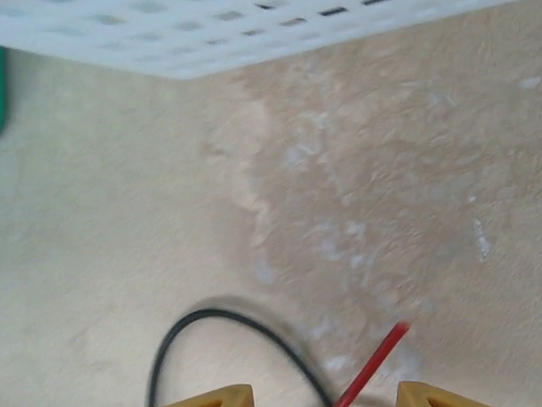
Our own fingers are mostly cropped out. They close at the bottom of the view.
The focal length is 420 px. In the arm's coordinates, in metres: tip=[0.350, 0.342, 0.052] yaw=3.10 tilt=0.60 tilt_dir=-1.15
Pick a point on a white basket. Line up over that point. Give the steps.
White basket: at (174, 37)
Where the gripper would land: (362, 369)
Error right in the picture ≈ -0.037 m
Error up in the picture ≈ 0.086 m
Picture right, in the arm's axes = (cos(yaw), sin(yaw)) = (cos(3.10), sin(3.10)) = (-0.999, 0.042)
Picture up, in the arm's axes = (-sin(yaw), cos(yaw)) = (-0.042, -0.999)
Move = error right × picture right + error up × picture up = -0.037 × (-0.999, 0.042) + 0.086 × (-0.042, -0.999) = (0.033, -0.087) m
Goal = tip + move = (0.350, 0.342) + (0.033, -0.087) = (0.383, 0.255) m
Length of the move = √(0.033² + (-0.087)²) = 0.093 m
Lined up to begin with (within 0.02 m)? 0.093 ≥ 0.02, so no
